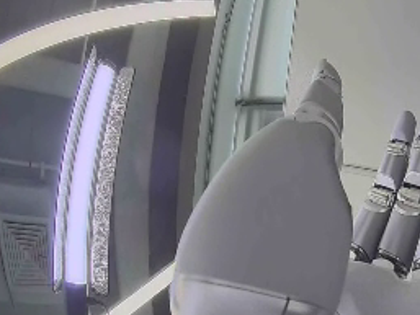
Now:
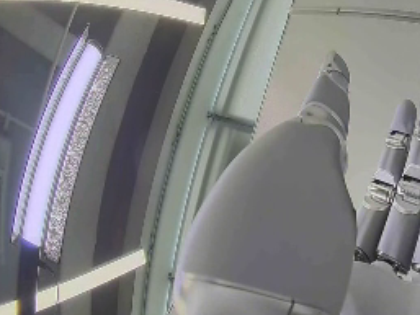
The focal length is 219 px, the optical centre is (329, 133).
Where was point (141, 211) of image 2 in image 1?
[187, 213]
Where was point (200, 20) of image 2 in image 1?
[211, 12]
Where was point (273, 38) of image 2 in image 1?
[288, 7]
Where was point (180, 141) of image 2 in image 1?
[214, 135]
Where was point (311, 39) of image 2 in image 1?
out of view
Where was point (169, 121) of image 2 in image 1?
[199, 119]
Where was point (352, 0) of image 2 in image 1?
out of view
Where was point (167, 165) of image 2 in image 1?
[205, 162]
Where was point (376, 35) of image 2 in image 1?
out of view
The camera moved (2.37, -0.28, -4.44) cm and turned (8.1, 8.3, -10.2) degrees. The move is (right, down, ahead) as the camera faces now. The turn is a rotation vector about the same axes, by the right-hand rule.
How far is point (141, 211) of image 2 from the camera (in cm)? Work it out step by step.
Same point in image 1: (187, 213)
Lens distortion: too large to triangulate
Depth by eye: about 125.9 cm
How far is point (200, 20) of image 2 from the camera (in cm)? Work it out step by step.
Same point in image 1: (211, 12)
Lens distortion: too large to triangulate
Depth by eye: about 127.0 cm
